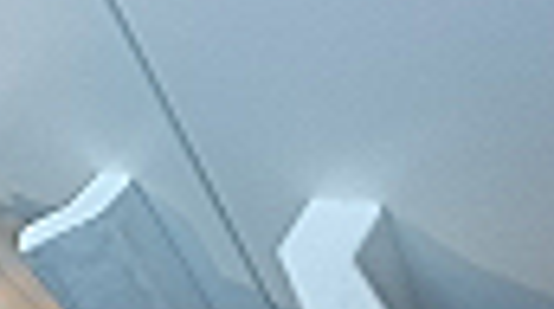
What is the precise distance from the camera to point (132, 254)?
0.129 m

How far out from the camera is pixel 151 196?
128 mm

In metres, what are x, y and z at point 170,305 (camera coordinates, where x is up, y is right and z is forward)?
(-0.039, -0.027, 0.139)

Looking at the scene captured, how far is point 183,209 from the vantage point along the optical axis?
0.413 feet

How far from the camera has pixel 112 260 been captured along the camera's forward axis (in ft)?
0.418

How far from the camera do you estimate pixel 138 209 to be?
0.128 meters

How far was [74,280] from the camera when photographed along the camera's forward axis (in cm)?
12.7

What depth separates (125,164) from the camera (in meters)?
0.127

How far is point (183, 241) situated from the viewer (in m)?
0.133

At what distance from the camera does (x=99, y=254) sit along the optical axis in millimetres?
126
